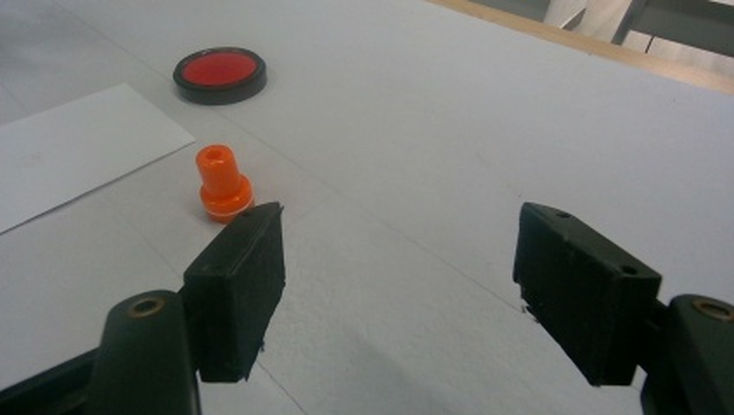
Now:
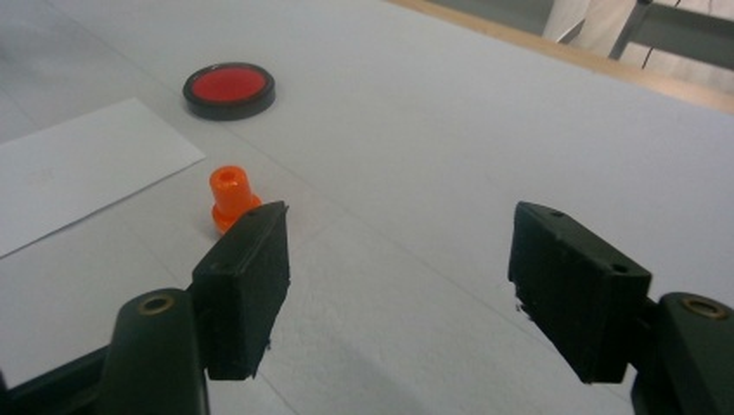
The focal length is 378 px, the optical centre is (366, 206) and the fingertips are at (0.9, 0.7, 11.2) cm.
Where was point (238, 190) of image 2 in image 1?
[225, 169]
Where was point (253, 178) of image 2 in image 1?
[241, 159]
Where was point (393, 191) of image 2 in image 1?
[387, 174]
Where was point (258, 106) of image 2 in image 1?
[250, 90]
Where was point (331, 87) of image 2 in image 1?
[324, 71]
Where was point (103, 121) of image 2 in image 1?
[92, 107]
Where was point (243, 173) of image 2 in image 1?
[230, 152]
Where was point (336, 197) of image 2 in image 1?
[328, 179]
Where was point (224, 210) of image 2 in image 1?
[212, 190]
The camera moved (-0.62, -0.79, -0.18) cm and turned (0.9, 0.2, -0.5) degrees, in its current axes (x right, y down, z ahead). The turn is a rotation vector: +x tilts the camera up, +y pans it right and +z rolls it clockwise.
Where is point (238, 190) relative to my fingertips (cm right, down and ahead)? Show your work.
In image 1: (225, 169)
Lens distortion: small
Without the rotation = (225, 169) rotated by (-0.9, -0.2, 0.5) degrees = (224, 174)
Parallax in y = 174 - 190 = -16 px
Pixels from centre = 174 - 206 = -32 px
Depth = (focal length · move down - pixels from centre · move ahead) / parallax = (378 · (-0.79) - (-32) · (-0.18)) / (-16) = (-298.62 - 5.76) / (-16) = -304.38 / (-16) = 19.0 cm
Right of the camera = (x - centre x) · depth / focal length = (238 - 366) · 19.0 / 378 = -6.4 cm
Down from the camera = (y - centre y) · depth / focal length = (190 - 206) · 19.0 / 378 = -0.8 cm
From the fingertips = (right, down, depth) - fingertips = (-6.4, -0.8, 19.0) - (0.9, 0.7, 11.2) = (-7.3, -1.5, 7.8) cm
Is that point where the fingertips would close? no
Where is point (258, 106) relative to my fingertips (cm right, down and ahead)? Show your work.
In image 1: (250, 90)
Lens distortion: small
Without the rotation = (250, 90) rotated by (-0.9, -0.2, 0.5) degrees = (250, 95)
Parallax in y = 95 - 106 = -11 px
Pixels from centre = 95 - 206 = -111 px
Depth = (focal length · move down - pixels from centre · move ahead) / parallax = (378 · (-0.79) - (-111) · (-0.18)) / (-11) = (-298.62 - 19.98) / (-11) = -318.6 / (-11) = 29.0 cm
Right of the camera = (x - centre x) · depth / focal length = (258 - 366) · 29.0 / 378 = -8.3 cm
Down from the camera = (y - centre y) · depth / focal length = (106 - 206) · 29.0 / 378 = -7.7 cm
From the fingertips = (right, down, depth) - fingertips = (-8.3, -7.7, 29.0) - (0.9, 0.7, 11.2) = (-9.2, -8.4, 17.8) cm
Is that point where the fingertips would close? no
